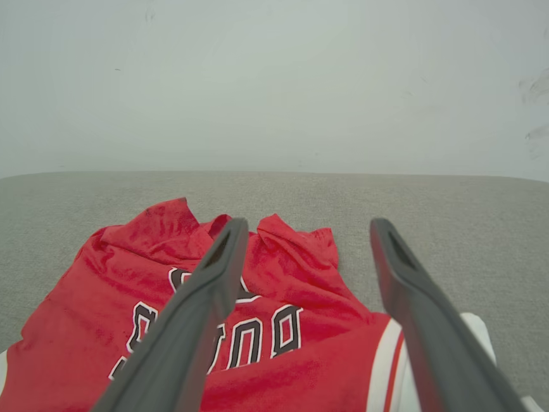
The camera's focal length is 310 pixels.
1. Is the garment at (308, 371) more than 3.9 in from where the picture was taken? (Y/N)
Y
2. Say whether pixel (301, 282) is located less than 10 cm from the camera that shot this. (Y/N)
N
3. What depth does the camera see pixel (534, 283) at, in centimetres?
It's roughly 27.7 cm from the lens.
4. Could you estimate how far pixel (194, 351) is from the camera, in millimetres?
The camera is 69 mm from pixel (194, 351).
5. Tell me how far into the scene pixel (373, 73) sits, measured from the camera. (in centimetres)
Looks like 57.0 cm.
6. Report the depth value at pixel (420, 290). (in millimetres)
Approximately 77 mm.
